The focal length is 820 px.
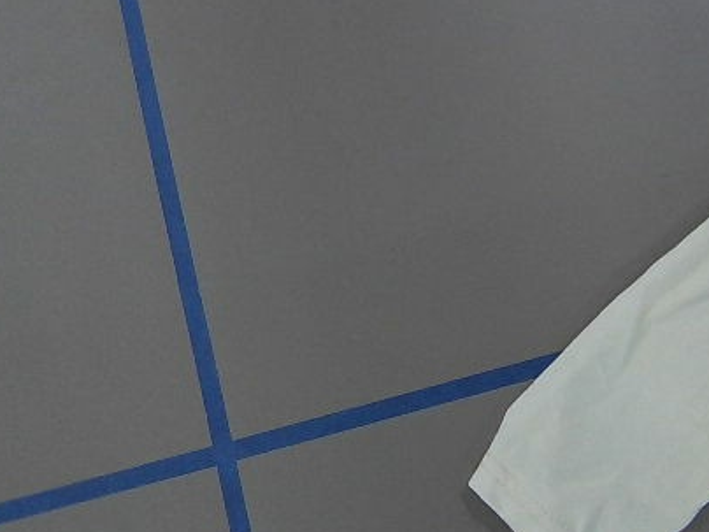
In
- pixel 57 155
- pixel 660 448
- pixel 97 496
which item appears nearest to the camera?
pixel 660 448

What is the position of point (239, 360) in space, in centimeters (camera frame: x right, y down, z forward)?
(-5.8, 4.8, 42.7)

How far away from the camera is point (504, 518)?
396 mm

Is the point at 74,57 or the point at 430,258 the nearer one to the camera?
the point at 430,258

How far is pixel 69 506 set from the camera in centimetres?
42.5

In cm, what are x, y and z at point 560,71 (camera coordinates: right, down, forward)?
(11.2, -10.6, 43.2)

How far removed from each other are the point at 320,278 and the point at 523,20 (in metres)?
0.180

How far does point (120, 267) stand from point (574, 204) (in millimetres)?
241

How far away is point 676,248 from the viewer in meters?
0.406

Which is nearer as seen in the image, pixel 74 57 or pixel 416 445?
pixel 416 445

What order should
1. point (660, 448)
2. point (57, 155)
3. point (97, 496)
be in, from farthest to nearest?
point (57, 155) → point (97, 496) → point (660, 448)

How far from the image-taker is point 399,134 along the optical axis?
436 mm

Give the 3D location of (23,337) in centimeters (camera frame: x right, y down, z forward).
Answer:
(-16.9, 3.7, 43.9)

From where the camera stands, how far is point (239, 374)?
0.426 meters

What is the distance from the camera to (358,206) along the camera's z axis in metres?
0.432

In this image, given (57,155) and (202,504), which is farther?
(57,155)

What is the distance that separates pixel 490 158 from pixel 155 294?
189mm

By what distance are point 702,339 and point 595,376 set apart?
0.059 meters

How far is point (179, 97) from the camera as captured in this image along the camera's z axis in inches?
17.72

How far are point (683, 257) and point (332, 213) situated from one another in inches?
7.22

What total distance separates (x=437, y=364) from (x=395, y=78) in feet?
0.510

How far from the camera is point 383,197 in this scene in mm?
432

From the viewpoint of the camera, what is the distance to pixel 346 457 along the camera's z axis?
1.364 feet
